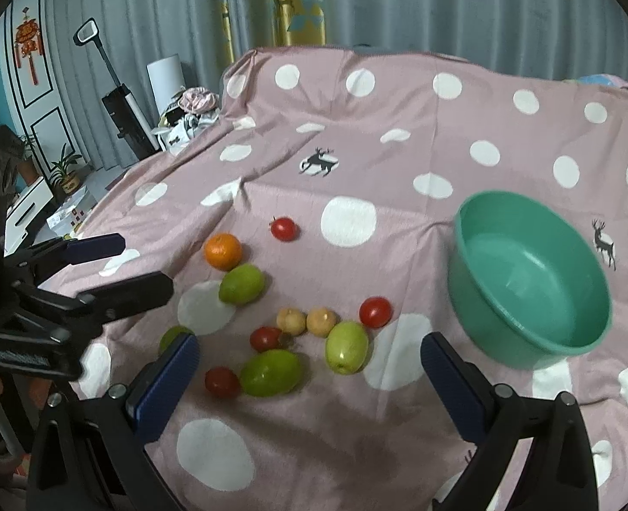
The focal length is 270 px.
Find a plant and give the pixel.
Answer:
(67, 171)

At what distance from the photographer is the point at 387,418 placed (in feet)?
0.51

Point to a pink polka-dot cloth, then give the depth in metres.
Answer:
[398, 128], 0.516 metres

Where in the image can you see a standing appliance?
(126,106)

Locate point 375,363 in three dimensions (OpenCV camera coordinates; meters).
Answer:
(0.052, 0.091, 0.206)

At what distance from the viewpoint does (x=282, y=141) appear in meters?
0.52

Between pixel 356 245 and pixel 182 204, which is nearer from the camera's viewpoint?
pixel 356 245

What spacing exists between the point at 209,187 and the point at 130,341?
294 millimetres

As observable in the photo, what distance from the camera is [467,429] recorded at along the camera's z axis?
0.06 m

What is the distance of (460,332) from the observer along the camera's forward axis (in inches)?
8.56

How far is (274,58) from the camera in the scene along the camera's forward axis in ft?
1.81

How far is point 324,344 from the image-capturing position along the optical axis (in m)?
0.23

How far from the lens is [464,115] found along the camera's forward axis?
45.2 cm

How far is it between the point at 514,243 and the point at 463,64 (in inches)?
18.39

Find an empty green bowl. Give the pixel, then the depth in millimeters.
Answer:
[527, 271], 254 millimeters

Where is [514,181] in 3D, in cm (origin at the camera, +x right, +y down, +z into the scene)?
(38.9, -14.6, 38.9)

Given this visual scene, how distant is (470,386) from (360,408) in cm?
13.7

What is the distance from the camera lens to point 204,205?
34.5cm

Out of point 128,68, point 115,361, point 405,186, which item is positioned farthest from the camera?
point 128,68

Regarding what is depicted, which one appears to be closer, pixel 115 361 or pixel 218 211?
pixel 115 361

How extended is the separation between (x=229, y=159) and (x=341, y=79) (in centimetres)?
32.2
